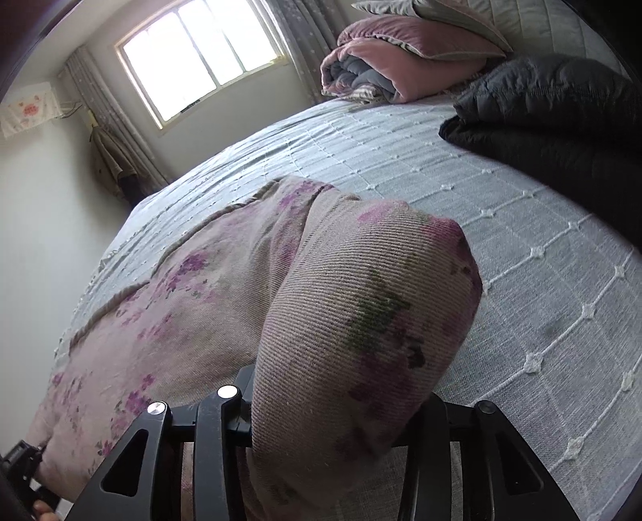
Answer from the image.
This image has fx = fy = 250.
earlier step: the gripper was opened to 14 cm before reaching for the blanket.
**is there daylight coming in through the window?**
yes, bright daylight is coming in through the window.

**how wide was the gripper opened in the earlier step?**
14 cm

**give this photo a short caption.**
gripper handling a floral blanket on a bed

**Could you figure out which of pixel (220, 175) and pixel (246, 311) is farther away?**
Pixel (220, 175).

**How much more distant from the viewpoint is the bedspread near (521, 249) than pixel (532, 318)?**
1.6 inches.

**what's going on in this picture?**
a black gripper is at a folded floral blanket on a bed with a grey diamond-patterned cover, in a room with a bright window and grey curtains.

